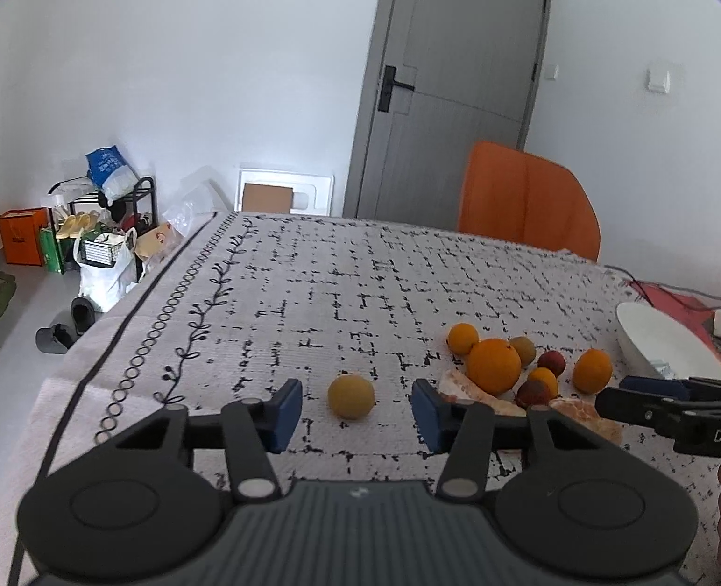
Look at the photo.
The camera sees the yellow-brown round fruit @ [351, 396] at a depth of 19 cm.
From the viewpoint of this photo, the spot at pixel [216, 196] is 150 cm away.
Between the grey door @ [456, 100] and the patterned cloth-covered table @ [316, 291], the more distant from the lens is the grey door.
Judging by eye, the spot at pixel [149, 165] is 148 cm from the camera.
From the lens, the spot at pixel [617, 525] is about 4 cm away.
The grey door @ [456, 100] and the patterned cloth-covered table @ [316, 291] are 159 cm apart.
In this image, the depth of the spot at pixel [466, 57] is roughly 137 cm.
Measured in 3D, the distance from the spot at pixel [374, 444] to the yellow-brown round fruit @ [351, 396] is 3 cm.
